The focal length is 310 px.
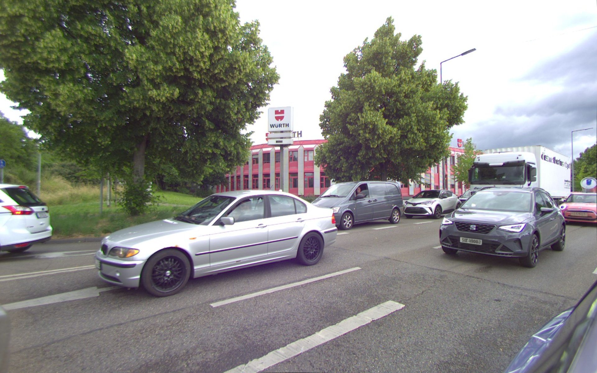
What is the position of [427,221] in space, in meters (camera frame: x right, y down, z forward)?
(5.90, 1.63, 13.73)

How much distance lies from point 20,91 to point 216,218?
11.0m

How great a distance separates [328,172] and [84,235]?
15559 millimetres

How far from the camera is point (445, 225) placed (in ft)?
22.3

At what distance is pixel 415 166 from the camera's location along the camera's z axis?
65.1 ft

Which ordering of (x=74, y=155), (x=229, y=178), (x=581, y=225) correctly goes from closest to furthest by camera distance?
(x=74, y=155)
(x=581, y=225)
(x=229, y=178)

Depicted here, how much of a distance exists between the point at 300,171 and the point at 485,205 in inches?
1284

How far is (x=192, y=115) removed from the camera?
9.91 metres

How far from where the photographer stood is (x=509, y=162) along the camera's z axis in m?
14.7

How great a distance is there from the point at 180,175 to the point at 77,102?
5.89 m

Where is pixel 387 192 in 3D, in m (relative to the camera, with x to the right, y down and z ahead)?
(3.98, 0.38, 13.18)

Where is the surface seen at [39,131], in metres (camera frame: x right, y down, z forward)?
(-8.77, -1.71, 10.60)

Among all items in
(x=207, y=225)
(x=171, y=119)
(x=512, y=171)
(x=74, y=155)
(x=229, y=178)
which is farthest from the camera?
(x=229, y=178)

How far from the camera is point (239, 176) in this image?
48.8 metres

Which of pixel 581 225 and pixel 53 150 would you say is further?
pixel 581 225

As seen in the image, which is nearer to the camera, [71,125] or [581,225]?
[71,125]

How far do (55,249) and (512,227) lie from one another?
1065 centimetres

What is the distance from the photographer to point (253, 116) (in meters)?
12.4

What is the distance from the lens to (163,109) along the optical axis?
9.22 metres

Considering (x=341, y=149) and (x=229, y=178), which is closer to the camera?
(x=341, y=149)

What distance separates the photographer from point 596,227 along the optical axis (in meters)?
12.1

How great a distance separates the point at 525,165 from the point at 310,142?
26.8m

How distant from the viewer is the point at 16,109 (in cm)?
1105
